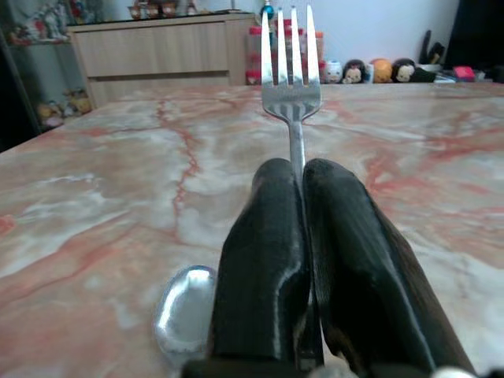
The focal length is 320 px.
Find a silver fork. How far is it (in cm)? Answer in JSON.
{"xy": [294, 101], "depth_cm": 12.3}
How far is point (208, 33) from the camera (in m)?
1.076
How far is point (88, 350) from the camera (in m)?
0.174
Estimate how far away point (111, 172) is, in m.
0.399
